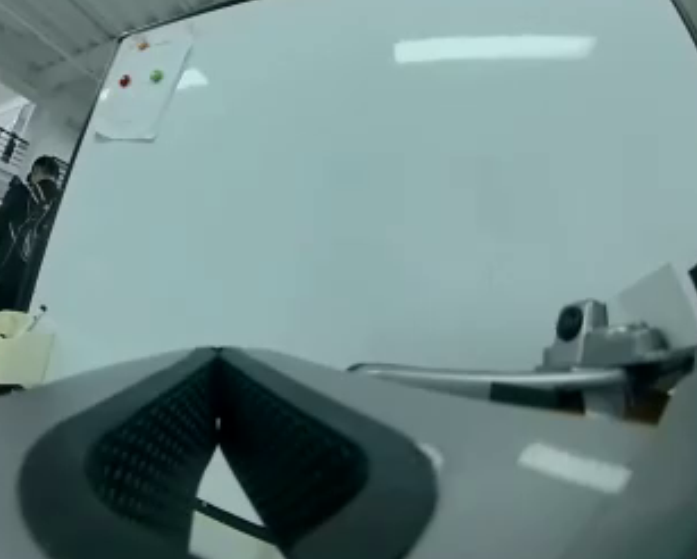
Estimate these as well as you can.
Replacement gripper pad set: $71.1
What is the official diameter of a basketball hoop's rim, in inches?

A basketball hoop's rim is 18 inches in diameter.

Okay, the spot at pixel x=137, y=92 versus the spot at pixel x=116, y=30: which one's closer to the camera? Reply in plain English.

For the spot at pixel x=137, y=92 versus the spot at pixel x=116, y=30, closer to the camera is the spot at pixel x=137, y=92.

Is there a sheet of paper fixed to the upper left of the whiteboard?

Yes, there is.

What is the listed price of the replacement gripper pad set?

The replacement gripper pad set is listed at $71.1.

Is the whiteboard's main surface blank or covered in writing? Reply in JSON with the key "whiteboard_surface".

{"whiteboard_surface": "blank"}

What distance separates the spot at pixel x=14, y=346 from the camera? Reply in plain English.

From where the picture was taken, the spot at pixel x=14, y=346 is about 39.2 centimeters away.

Looking at this photo, what's the depth of the spot at pixel x=273, y=37? Reply in plain English.

The spot at pixel x=273, y=37 is at a depth of 46.9 centimeters.

How far would I have to move to get from the spot at pixel x=398, y=144 to the spot at pixel x=14, y=346 in a straight line? Reply in plain English.

In the real scene, the spot at pixel x=398, y=144 and the spot at pixel x=14, y=346 are separated by 65.5 centimeters, point to point.

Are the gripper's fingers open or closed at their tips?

Closed

